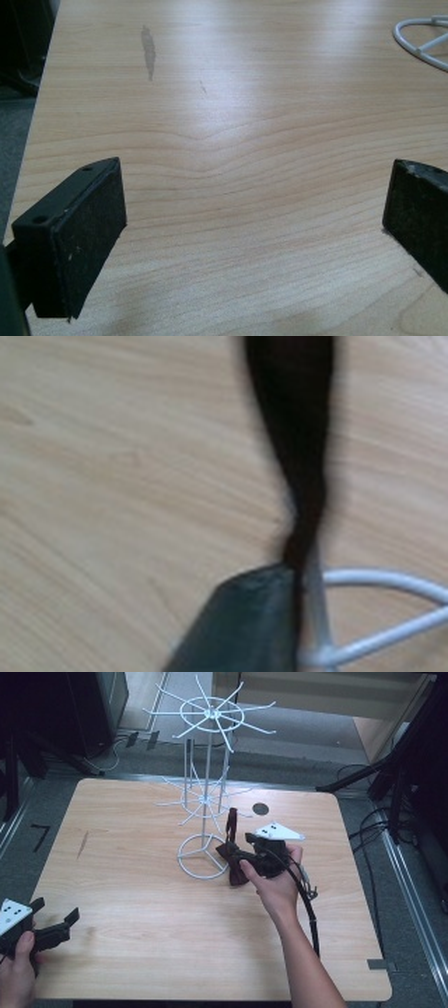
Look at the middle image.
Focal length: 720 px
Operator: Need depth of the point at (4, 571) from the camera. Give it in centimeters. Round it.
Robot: Approx. 34 centimeters.
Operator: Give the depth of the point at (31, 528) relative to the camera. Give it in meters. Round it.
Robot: Approx. 0.36 meters.
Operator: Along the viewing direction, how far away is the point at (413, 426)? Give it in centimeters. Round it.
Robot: Approx. 37 centimeters.
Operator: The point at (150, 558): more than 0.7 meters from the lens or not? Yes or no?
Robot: No.
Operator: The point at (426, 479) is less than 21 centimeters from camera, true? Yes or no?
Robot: No.
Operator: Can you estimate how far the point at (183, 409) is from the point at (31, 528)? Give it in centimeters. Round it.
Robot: Approx. 11 centimeters.
